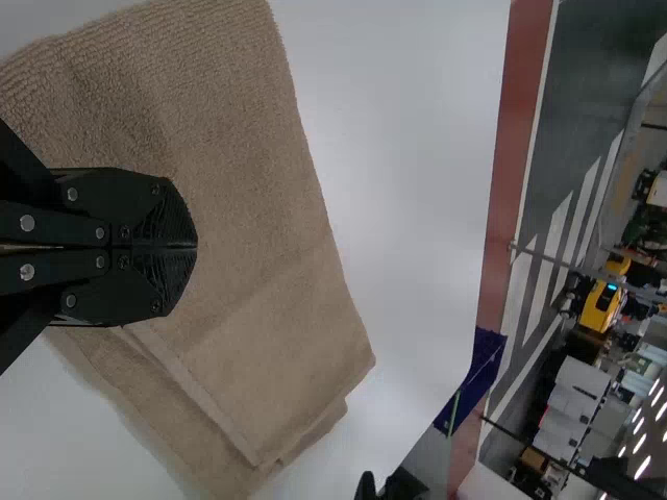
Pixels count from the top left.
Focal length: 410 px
From the spot at column 619, row 484 to the towel at column 229, row 156 it is 211.4 inches.
The camera depth at the towel at column 229, row 156 is 9.9 inches.
The nearer to the camera, of the spot at column 619, row 484 and the spot at column 571, row 278, is the spot at column 619, row 484.
